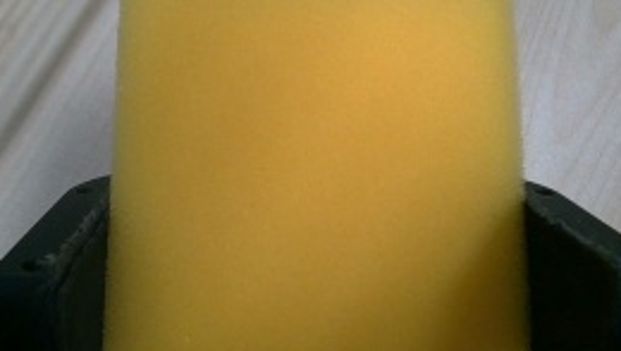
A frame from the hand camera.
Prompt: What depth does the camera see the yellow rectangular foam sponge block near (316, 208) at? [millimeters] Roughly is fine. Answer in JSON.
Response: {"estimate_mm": 78}

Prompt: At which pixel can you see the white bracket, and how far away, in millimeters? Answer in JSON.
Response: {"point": null, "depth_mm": null}

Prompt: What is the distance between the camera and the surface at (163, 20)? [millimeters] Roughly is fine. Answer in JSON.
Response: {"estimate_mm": 78}

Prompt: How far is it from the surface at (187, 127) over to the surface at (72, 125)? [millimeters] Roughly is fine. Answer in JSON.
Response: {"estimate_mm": 90}

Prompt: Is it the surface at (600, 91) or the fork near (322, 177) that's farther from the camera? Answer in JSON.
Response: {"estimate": null}

